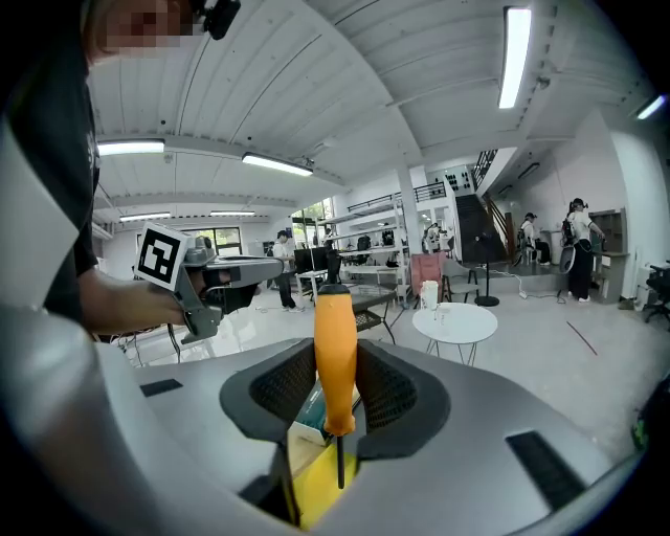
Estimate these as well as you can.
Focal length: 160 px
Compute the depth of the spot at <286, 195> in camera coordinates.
4.37 m
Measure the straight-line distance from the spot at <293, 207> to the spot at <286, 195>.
0.69 m
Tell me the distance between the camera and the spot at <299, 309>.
3.35 m
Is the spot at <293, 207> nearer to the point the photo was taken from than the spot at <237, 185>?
Nope
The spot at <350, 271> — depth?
3.45 m
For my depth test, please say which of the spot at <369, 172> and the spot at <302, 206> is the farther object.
The spot at <302, 206>
